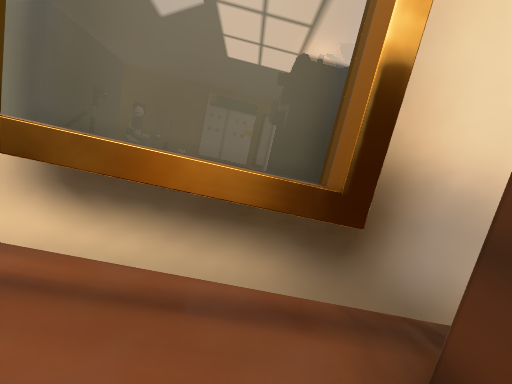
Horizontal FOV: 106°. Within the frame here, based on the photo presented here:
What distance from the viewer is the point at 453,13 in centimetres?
24.2

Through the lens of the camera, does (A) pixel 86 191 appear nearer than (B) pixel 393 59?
No

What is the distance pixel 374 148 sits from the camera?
0.162 m

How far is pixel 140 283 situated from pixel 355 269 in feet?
0.937

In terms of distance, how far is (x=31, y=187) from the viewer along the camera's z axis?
0.833 feet

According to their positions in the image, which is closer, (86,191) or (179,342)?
(179,342)

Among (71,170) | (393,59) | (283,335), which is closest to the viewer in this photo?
(283,335)

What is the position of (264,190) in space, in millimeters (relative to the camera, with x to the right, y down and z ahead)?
(7, -1, 164)

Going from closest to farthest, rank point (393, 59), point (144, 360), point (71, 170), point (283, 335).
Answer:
point (144, 360)
point (283, 335)
point (393, 59)
point (71, 170)

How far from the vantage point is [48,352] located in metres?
0.064

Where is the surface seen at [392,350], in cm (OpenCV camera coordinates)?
(6.9, 8.0, 9.7)

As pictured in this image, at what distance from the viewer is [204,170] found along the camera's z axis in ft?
0.524

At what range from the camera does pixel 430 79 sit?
25.2 centimetres

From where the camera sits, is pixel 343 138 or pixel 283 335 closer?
pixel 283 335

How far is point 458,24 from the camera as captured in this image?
0.801ft

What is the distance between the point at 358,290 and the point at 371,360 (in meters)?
0.238

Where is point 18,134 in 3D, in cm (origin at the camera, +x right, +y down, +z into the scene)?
(-18.7, -4.5, 15.1)

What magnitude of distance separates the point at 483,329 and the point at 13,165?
42.4cm

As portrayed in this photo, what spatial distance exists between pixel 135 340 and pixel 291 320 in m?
0.071

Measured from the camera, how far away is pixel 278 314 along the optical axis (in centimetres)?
10.4

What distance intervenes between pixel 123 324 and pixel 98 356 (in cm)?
1.3

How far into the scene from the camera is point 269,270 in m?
0.281
